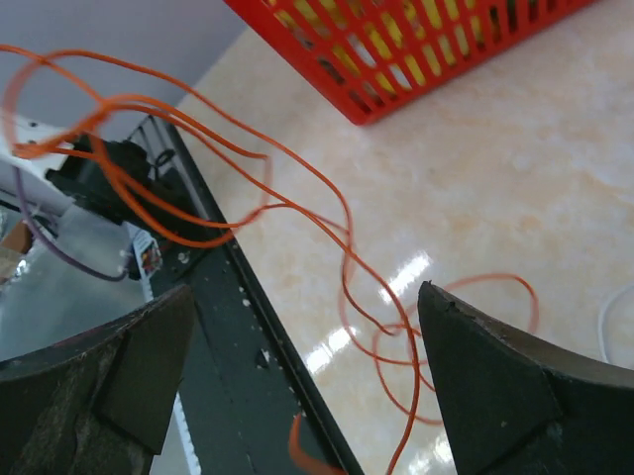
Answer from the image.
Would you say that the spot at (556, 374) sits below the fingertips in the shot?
Yes.
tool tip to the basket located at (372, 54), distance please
About 9.9 in.
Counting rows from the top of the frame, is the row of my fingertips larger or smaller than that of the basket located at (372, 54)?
Larger.
